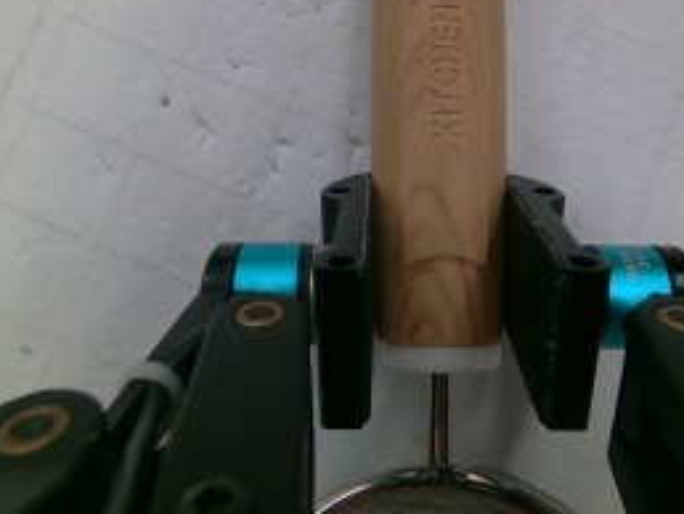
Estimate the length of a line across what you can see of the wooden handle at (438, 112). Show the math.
Actual size: about 2.0 cm
Opposite edges: (375, 112), (505, 112)
Size in the image = 505 - 375 = 130 px
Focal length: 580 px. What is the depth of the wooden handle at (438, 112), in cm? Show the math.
Depth = focal length * actual size / size in the image = 580 * 2.0 / 130 = 8.9 cm
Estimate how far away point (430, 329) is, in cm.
8.0
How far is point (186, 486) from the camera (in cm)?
4.6
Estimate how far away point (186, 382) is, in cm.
6.8
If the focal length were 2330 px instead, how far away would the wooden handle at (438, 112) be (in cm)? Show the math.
Depth = focal length * actual size / size in the image = 2330 * 2.0 / 130 = 35.8 cm
